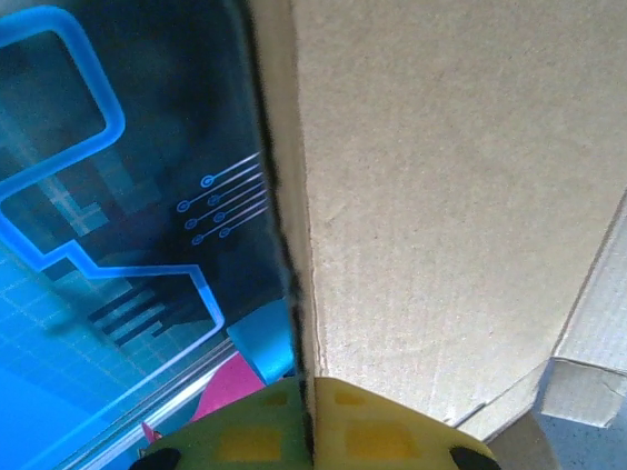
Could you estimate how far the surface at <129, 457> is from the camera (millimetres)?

That's 767 mm.

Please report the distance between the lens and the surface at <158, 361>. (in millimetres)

Roughly 738 mm.

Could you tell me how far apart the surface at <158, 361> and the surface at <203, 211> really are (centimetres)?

I'd say 33 cm.

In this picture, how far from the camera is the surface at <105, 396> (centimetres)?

Estimated at 70 cm.

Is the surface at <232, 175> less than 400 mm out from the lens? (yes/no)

No

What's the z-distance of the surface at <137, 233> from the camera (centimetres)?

51 cm, roughly.

